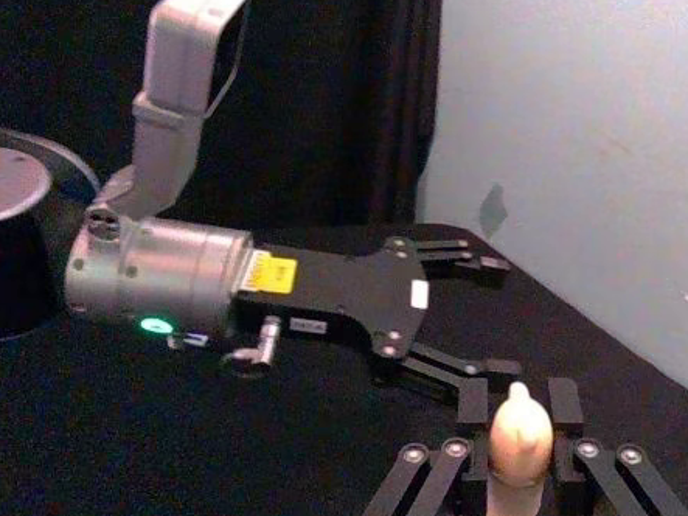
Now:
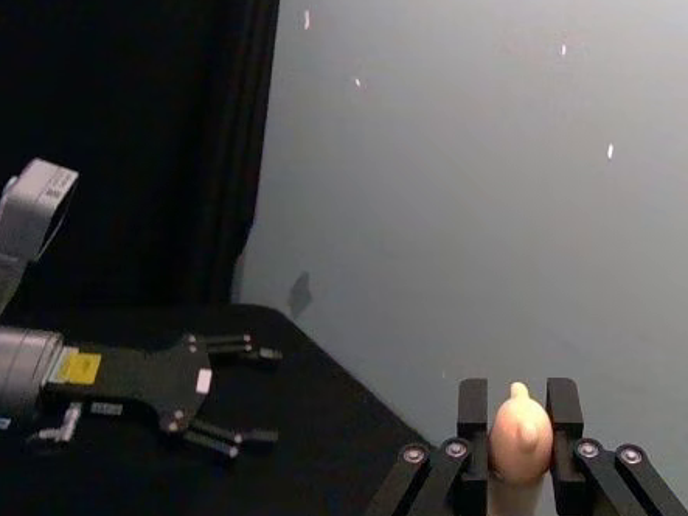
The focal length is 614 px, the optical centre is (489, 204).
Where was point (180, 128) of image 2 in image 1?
[354, 36]
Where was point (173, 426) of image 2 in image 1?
[389, 350]
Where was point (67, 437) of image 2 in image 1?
[266, 358]
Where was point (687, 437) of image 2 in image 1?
out of view
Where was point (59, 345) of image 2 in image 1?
[248, 247]
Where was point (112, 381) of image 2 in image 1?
[312, 292]
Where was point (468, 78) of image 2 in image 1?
out of view
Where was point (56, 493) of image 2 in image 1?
[264, 420]
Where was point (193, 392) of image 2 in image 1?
[408, 308]
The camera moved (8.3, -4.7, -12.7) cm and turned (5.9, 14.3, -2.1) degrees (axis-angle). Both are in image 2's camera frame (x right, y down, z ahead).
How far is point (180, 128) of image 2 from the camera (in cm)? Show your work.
Match in image 1: (354, 36)
Lens distortion: small
Without the rotation = (354, 36) rotated by (-5.9, -14.3, 2.1) degrees = (192, 83)
Shift in y = 83 - 128 = -45 px
Pixels from centre = 83 - 204 = -121 px
Depth = (focal length * move down - pixels from centre * move ahead) / shift = (614 * (-4.7) - (-121) * (-12.7)) / (-45) = (-2885.8 - 1536.7) / (-45) = -4422.5 / (-45) = 98.3 cm
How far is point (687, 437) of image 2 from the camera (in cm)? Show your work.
Match in image 1: out of view, so can't triangulate
Estimated depth ~ 46.9 cm
